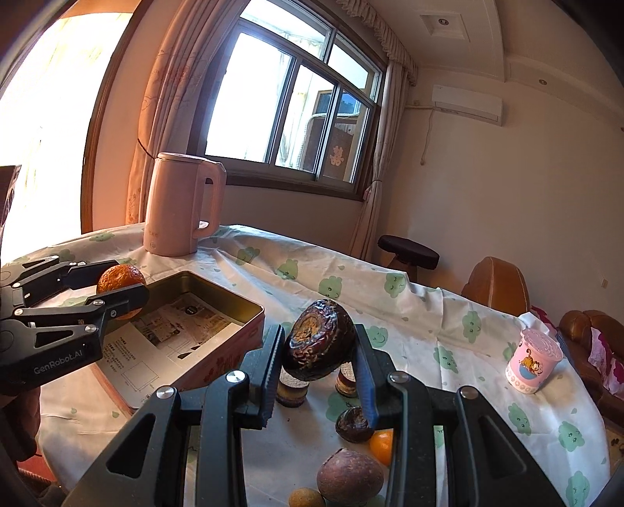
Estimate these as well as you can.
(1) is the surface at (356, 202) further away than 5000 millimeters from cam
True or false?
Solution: false
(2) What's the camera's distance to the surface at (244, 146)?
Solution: 132.2 centimeters
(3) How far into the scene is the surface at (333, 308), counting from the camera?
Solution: 11.1 centimeters
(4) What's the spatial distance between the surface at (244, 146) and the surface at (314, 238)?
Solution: 97.8 centimeters
